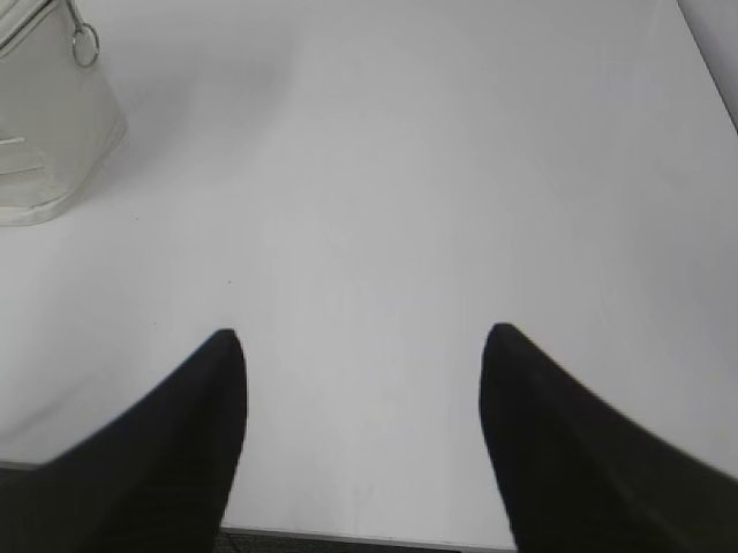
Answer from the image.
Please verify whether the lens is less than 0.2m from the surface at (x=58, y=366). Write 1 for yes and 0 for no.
0

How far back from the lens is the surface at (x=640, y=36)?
Approximately 0.535m.

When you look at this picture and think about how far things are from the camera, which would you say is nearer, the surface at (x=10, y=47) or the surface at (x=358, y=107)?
The surface at (x=10, y=47).

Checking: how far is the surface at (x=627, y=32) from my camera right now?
Approximately 0.538m.

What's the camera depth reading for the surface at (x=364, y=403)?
Approximately 0.314m.

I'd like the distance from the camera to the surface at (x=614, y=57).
Approximately 0.515m.

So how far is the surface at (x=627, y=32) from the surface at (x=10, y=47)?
Approximately 0.503m.

